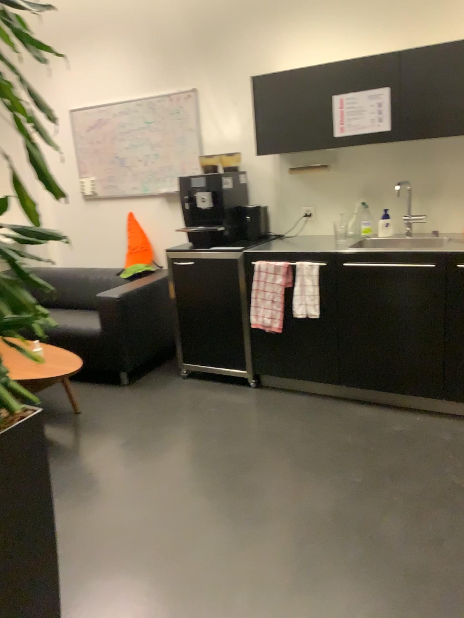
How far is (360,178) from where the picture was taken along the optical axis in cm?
323

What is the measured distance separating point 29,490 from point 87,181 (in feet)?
10.5

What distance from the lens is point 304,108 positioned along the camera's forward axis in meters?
2.92

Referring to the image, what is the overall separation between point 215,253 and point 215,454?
121cm

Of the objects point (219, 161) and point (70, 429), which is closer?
point (70, 429)

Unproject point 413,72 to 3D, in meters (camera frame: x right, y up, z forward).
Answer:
(0.93, 1.18, 2.64)

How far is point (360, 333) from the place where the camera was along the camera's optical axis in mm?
2848

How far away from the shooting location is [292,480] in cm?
229

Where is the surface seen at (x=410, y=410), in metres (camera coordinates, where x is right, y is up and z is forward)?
(0.98, -0.59, 2.82)

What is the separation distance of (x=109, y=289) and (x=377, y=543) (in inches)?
87.4

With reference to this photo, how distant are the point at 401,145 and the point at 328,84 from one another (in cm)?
58

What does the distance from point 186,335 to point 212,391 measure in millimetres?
434

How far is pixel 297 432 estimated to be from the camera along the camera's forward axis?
2709 mm

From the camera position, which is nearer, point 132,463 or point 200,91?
point 132,463

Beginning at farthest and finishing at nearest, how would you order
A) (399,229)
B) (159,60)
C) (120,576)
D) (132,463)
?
(159,60) → (399,229) → (132,463) → (120,576)

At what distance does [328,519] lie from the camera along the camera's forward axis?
2025 millimetres

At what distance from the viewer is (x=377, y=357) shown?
2.84m

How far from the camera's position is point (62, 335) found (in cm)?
361

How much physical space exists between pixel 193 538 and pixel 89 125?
3.27 metres

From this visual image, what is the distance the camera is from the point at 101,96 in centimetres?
396

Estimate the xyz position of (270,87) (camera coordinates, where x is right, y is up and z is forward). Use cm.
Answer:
(23, 126, 303)

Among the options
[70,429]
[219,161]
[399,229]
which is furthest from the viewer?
[219,161]

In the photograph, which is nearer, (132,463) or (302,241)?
(132,463)
